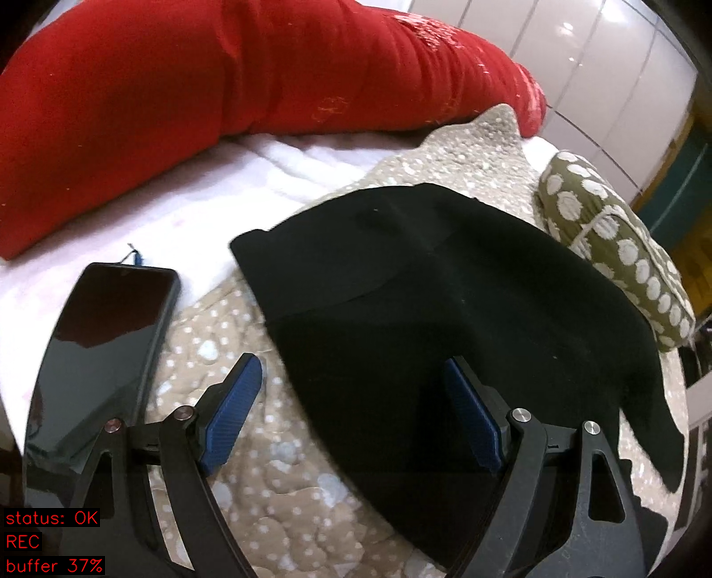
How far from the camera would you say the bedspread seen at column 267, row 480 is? 8.4 cm
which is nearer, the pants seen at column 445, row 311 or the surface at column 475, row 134 The pants seen at column 445, row 311
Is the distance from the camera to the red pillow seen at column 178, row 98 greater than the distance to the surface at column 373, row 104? No
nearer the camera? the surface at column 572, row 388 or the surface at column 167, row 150 The surface at column 572, row 388
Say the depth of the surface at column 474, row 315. 12.8 cm
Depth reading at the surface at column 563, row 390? 10.7 cm
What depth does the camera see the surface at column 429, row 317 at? 12.5 cm
